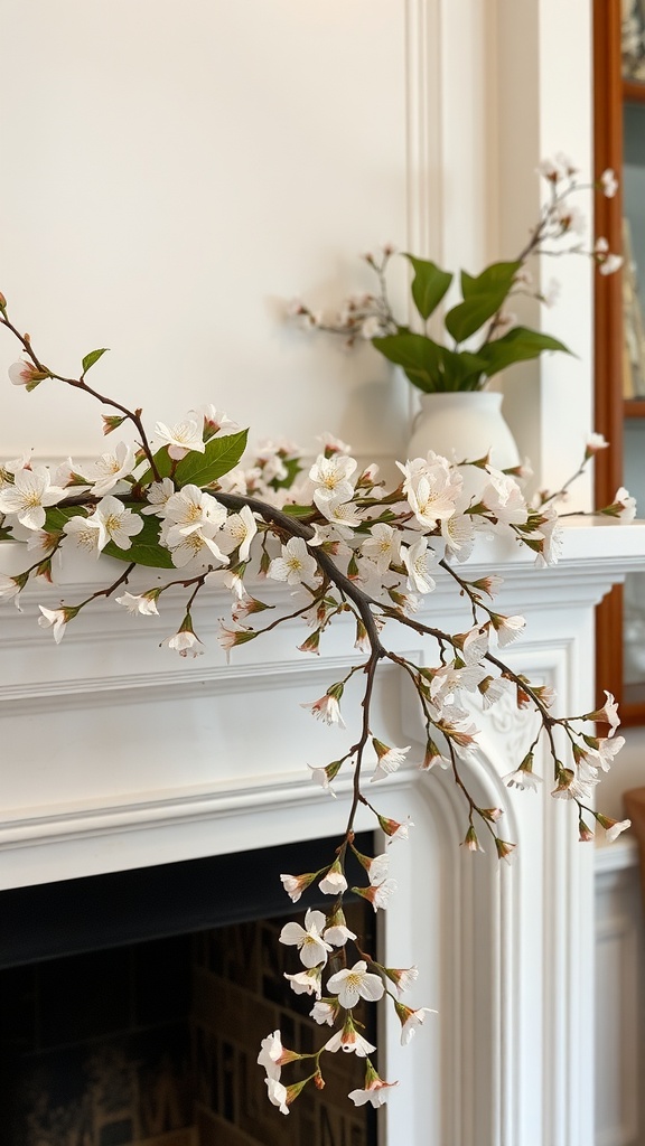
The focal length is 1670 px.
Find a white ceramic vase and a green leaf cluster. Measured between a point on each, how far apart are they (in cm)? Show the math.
White ceramic vase: pixel (464, 429), depth ≈ 176.2 cm
Green leaf cluster: pixel (461, 328), depth ≈ 181.7 cm
Difference across the image ≈ 11.4 cm
Depth difference = 181.7 - 176.2 = 5.5 cm
Total distance = √(difference across the image² + depth difference²) = √(11.4² + 5.5²) = 12.7 cm
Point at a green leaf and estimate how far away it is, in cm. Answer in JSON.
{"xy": [431, 363], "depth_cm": 182.4}
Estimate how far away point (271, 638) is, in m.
1.61
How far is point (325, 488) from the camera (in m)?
1.36
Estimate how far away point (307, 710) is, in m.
1.68
